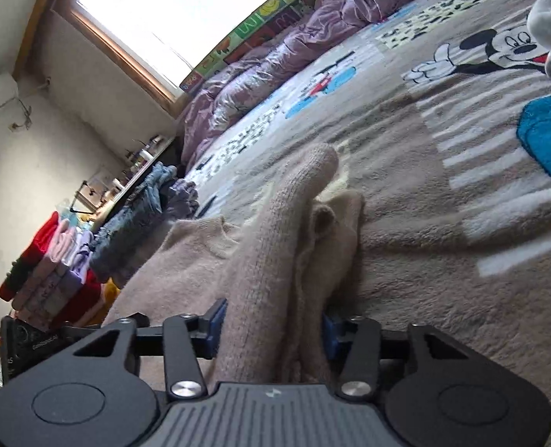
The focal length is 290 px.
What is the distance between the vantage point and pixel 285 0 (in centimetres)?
125.3

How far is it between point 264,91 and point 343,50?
1.717 ft

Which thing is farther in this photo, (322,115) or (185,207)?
(185,207)

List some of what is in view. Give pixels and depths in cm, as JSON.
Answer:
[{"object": "crumpled lilac quilt", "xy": [260, 67], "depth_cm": 131.9}]

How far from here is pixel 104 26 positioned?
1516mm

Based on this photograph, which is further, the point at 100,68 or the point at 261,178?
the point at 100,68

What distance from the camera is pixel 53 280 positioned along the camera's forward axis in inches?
18.30

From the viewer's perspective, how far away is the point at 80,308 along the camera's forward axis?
52.3 centimetres

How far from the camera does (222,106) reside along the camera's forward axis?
4.666 ft

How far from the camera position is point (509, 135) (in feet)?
0.435

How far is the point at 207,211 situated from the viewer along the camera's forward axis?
490mm

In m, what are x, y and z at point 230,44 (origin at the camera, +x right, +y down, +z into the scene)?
(-0.264, -1.082, 1.489)

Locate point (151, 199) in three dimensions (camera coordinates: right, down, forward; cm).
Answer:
(-22.3, -4.4, 48.8)

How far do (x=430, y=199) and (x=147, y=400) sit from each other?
168 millimetres

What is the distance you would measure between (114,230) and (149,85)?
1.741 m

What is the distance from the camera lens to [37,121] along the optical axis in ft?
5.728

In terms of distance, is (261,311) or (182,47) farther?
(182,47)

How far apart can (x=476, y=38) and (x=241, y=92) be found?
1.244m
